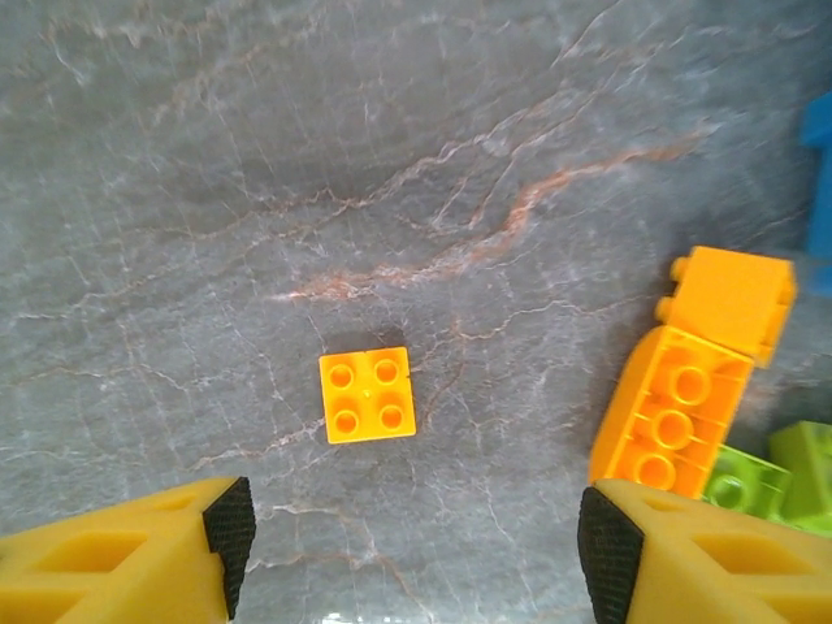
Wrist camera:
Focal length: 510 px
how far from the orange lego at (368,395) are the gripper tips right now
90mm.

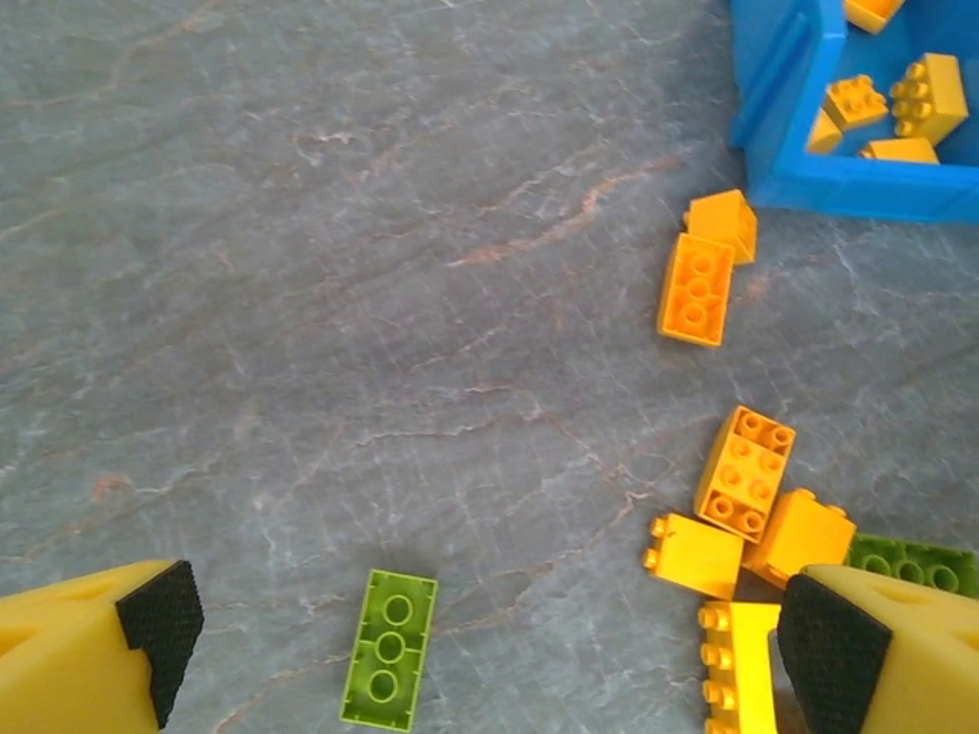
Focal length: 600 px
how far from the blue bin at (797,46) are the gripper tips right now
342mm.

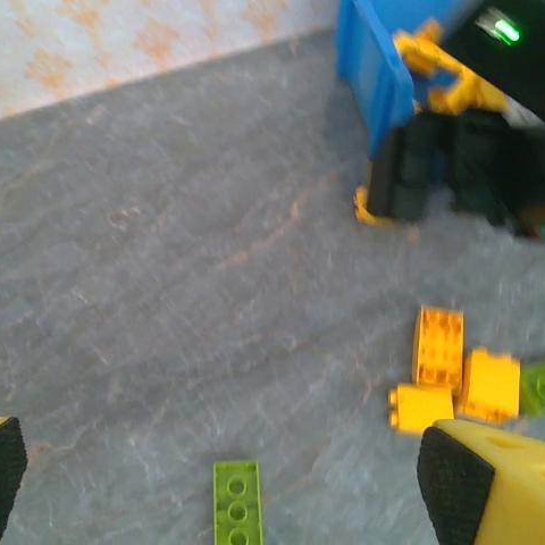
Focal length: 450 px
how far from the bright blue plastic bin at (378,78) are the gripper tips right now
415mm.

